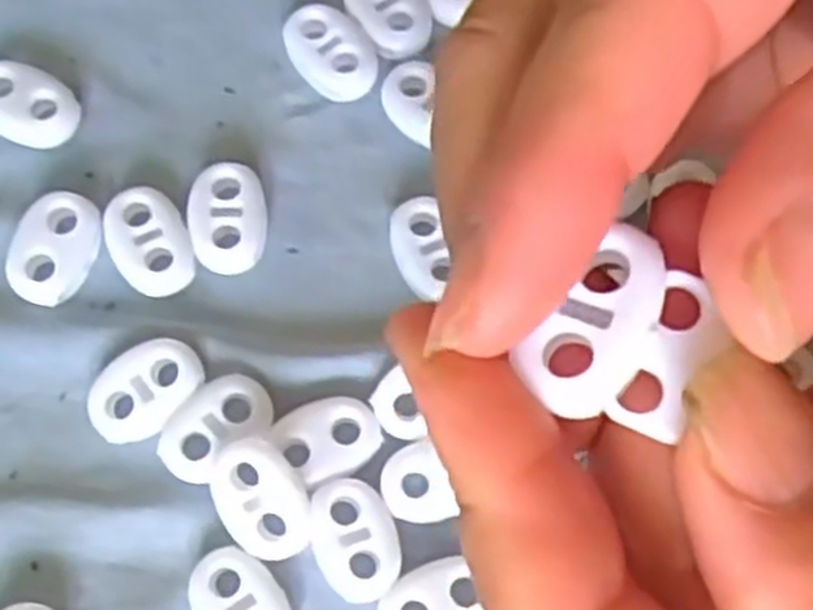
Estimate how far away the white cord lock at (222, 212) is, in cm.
19.5
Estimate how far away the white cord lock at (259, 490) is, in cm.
17.7
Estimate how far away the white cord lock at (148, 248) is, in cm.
19.2
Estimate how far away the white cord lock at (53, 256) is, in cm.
19.1
